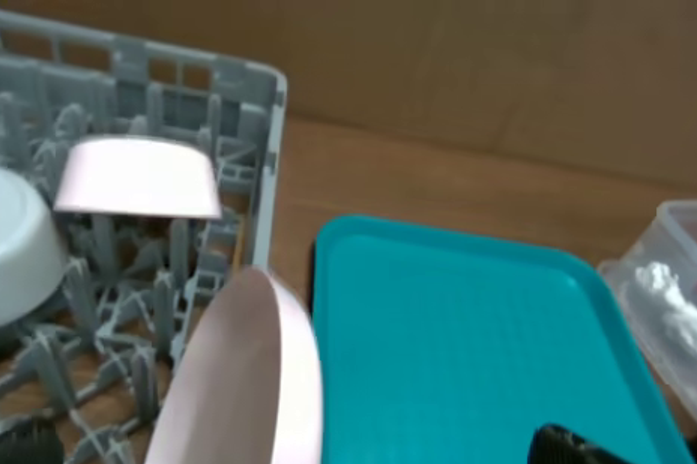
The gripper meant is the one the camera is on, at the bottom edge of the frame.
if the hand moves 7 cm straight ahead, does it still fall short of the plate near <244, 392>

Yes.

So if I just push forward from here, do I pass within 4.6 cm of the plate near <244, 392>?

No.

